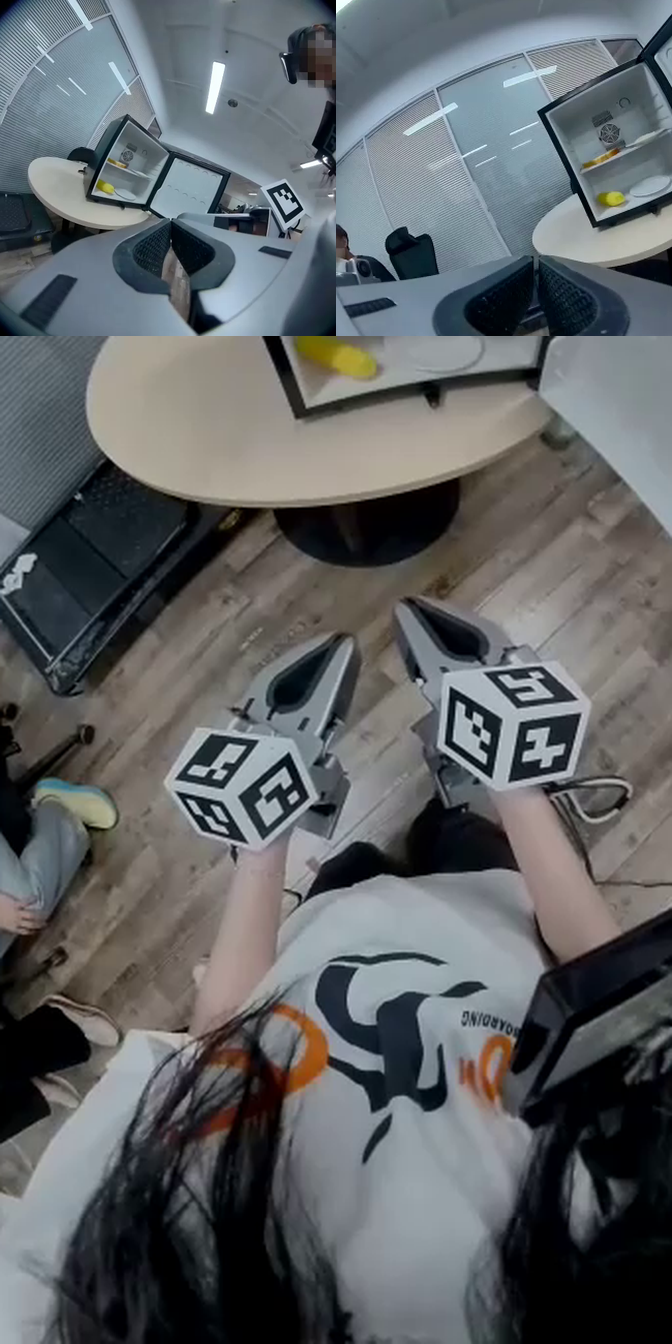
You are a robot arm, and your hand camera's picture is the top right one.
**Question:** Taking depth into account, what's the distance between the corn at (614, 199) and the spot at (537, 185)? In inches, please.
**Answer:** approx. 42.1 in

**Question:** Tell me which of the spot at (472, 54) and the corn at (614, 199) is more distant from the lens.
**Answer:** the spot at (472, 54)

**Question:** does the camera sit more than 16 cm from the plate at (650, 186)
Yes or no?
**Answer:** yes

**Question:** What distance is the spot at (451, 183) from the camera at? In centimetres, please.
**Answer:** approx. 157.4 cm

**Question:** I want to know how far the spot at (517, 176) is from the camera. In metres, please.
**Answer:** approx. 1.515 m

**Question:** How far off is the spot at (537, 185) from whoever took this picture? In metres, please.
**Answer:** approx. 1.487 m

